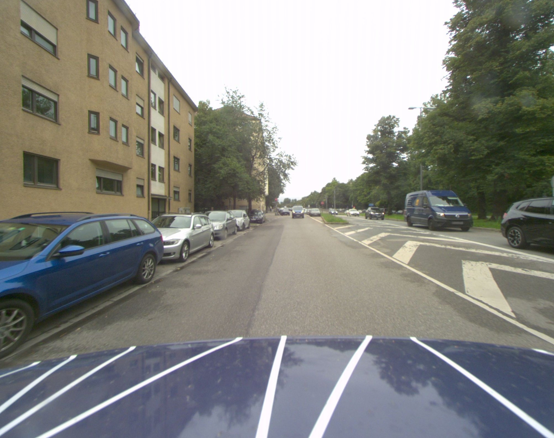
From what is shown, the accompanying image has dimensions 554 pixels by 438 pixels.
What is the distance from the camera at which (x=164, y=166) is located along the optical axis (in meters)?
21.1

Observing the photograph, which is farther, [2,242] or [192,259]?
[192,259]

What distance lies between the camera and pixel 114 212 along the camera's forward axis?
14.6 metres

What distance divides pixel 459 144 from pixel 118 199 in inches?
889

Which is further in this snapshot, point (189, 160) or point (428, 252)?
point (189, 160)

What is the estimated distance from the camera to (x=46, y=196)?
10383mm

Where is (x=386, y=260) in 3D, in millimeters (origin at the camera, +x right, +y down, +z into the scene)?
(3363, 1258, 7621)

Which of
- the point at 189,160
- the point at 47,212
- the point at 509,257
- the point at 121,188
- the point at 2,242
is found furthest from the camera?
the point at 189,160

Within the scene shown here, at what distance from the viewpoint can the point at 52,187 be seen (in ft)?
35.4

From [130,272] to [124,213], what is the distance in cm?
1254

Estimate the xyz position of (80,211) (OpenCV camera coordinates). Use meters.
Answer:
(-9.19, -0.37, 12.12)

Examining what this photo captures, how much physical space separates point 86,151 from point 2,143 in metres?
3.71

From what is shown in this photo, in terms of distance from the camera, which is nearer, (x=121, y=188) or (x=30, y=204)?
(x=30, y=204)

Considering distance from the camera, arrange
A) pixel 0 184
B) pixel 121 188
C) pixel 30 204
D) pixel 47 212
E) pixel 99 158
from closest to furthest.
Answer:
pixel 0 184, pixel 30 204, pixel 47 212, pixel 99 158, pixel 121 188

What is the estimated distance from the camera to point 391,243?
35.5ft

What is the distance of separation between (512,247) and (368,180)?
35.9m

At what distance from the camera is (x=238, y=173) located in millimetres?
23699

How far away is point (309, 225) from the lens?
22.6 m

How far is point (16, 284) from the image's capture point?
3.01 m

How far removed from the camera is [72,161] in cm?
1159

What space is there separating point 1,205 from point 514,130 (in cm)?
3070

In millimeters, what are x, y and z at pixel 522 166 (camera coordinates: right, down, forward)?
(15568, -3286, 15294)

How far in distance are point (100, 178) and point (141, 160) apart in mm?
4306
